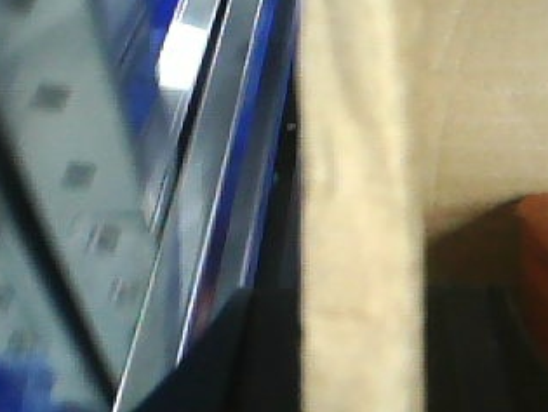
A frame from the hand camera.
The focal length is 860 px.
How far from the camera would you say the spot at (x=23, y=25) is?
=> 294 millimeters
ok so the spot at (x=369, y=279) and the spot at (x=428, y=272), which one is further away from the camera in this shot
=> the spot at (x=428, y=272)
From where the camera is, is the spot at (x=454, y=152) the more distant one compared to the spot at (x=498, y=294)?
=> yes
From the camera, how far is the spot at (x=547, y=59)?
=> 237 millimeters
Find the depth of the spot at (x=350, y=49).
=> 75 millimeters
